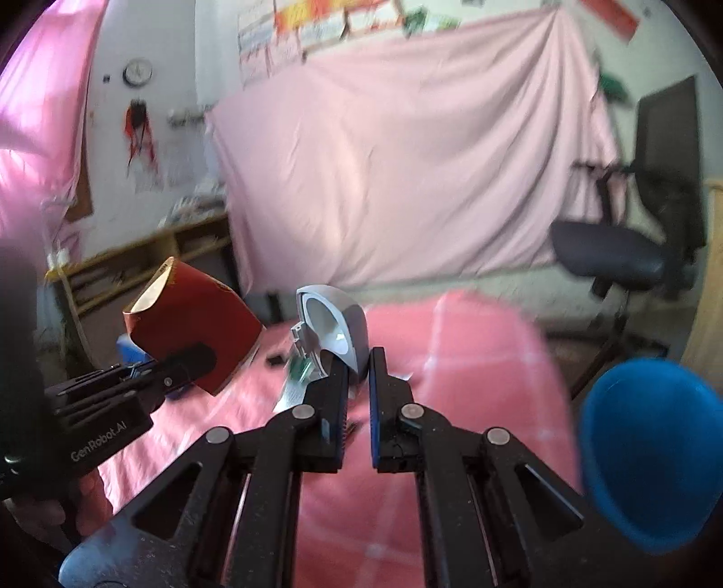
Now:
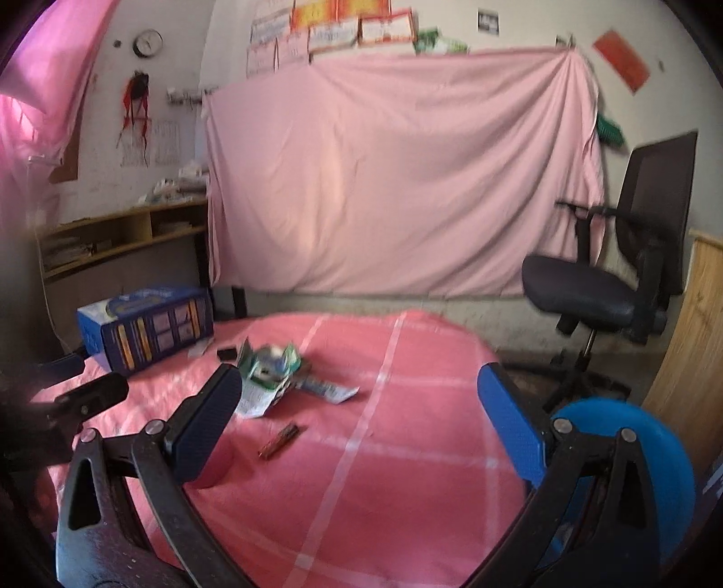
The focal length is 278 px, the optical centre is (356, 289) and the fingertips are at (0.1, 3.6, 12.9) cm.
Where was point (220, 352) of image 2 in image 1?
[270, 359]
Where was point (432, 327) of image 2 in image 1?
[472, 307]
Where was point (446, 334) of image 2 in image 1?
[486, 313]
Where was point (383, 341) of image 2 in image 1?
[427, 326]
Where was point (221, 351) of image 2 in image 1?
[270, 358]
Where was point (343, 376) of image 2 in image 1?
[395, 365]
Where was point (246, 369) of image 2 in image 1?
[297, 373]
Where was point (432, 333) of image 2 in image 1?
[473, 313]
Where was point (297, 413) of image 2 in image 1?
[355, 408]
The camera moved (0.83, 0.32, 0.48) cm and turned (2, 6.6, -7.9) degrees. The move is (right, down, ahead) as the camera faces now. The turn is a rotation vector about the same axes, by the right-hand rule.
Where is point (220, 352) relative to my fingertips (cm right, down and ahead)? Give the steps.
Same point in image 1: (270, 359)
Lens distortion: too large to triangulate
Estimated depth ≈ 29.8 cm
Right of the camera ≈ -16.3 cm
Down from the camera ≈ 7.6 cm
Offset = (right, down, depth) - fingertips = (-16.3, 7.6, 29.8) - (0.1, 3.6, 12.9) = (-16.4, 4.0, 16.9) cm
Between the fingers? no
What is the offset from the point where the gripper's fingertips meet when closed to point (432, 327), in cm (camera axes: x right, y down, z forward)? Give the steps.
Same point in image 1: (472, 307)
Lens distortion: small
Corrected for the turn = (472, 307) rotated by (-2, -6.6, 7.9) degrees = (432, 329)
Shift in y = 329 - 327 = 2 px, too small to triangulate
Estimated depth ≈ 35.6 cm
Right of the camera ≈ 10.0 cm
Down from the camera ≈ 5.1 cm
Offset = (right, down, depth) - fingertips = (10.0, 5.1, 35.6) - (0.1, 3.6, 12.9) = (9.9, 1.5, 22.7) cm
Between the fingers? no
